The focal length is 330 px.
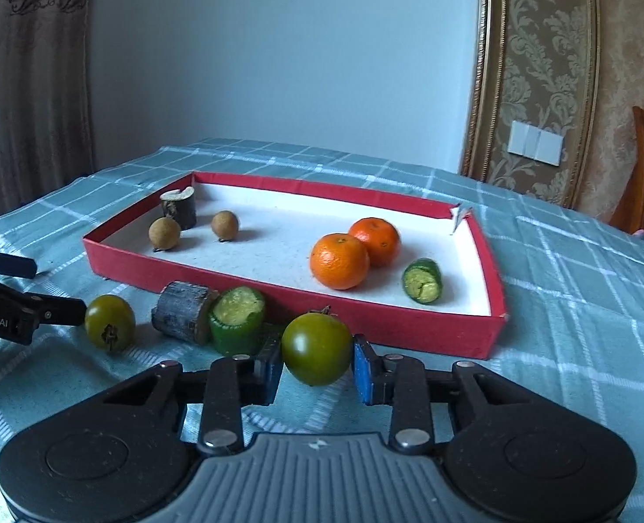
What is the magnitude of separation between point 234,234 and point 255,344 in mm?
138

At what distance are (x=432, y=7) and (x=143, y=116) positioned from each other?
943mm

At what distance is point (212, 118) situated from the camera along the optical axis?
88.2 cm

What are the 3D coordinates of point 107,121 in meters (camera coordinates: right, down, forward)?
(-0.758, -0.497, 0.902)

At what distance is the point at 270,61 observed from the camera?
2.568 ft

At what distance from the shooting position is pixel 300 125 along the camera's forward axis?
0.86 metres

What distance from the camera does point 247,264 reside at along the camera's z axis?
0.26 metres

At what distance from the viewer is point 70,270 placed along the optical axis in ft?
0.77

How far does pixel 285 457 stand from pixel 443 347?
158 mm

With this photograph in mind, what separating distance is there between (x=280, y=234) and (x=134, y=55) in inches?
38.99

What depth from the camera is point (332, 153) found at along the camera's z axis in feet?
2.12

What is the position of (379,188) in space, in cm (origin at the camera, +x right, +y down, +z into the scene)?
(8.4, -10.8, 47.1)

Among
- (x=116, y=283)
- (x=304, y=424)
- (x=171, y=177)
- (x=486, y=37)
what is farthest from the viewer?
(x=486, y=37)

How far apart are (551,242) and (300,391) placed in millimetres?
390

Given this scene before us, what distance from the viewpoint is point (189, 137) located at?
91.8 cm

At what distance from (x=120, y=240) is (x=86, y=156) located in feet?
3.30

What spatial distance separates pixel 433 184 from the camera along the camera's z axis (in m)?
0.52

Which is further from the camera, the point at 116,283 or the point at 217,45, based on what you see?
the point at 217,45

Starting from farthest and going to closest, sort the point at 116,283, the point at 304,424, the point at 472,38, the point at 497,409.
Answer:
the point at 472,38
the point at 116,283
the point at 304,424
the point at 497,409

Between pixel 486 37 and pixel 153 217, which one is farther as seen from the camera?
pixel 486 37

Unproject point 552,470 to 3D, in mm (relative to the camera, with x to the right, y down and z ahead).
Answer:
(42, 38, 39)

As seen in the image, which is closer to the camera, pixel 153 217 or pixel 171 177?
pixel 153 217

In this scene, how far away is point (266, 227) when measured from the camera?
31.9 centimetres
